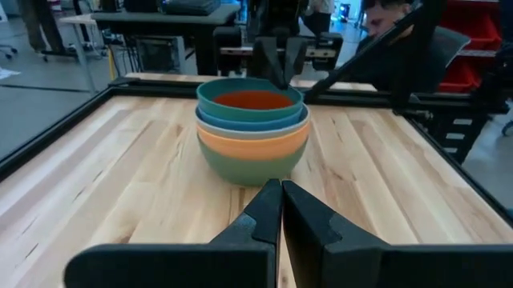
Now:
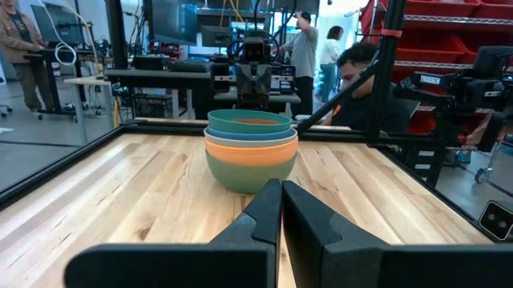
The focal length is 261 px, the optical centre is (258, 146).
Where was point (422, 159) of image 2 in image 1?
[457, 128]
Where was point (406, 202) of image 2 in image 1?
[437, 197]
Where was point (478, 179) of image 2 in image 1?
[505, 131]
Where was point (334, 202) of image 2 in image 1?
[349, 196]
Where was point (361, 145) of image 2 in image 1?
[386, 111]
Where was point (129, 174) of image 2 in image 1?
[114, 154]
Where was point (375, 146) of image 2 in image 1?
[402, 113]
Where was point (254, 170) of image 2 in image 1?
[255, 163]
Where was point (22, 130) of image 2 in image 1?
[29, 73]
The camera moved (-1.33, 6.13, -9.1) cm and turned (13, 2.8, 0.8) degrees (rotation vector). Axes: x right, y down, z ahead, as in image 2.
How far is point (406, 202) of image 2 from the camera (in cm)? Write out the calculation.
Match in image 1: (437, 197)
Lens distortion: small
Corrected for the turn = (437, 197) rotated by (-13, -2.8, -0.8) degrees = (432, 257)
Disparity in y = 257 - 202 = 55 px
Pixels from centre = 257 - 146 = 111 px
Depth = (focal length * move down - pixels from centre * move ahead) / disparity = (261 * 6.13 - 111 * (-9.1)) / 55 = (1599.93 - (-1010.1)) / 55 = 2610.03 / 55 = 47.5 cm
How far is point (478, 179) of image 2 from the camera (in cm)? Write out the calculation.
Match in image 1: (505, 131)
Lens distortion: small
Corrected for the turn = (505, 131) rotated by (-13, -2.8, -0.8) degrees = (485, 187)
Disparity in y = 187 - 179 = 8 px, too small to triangulate
Depth ≈ 259.6 cm
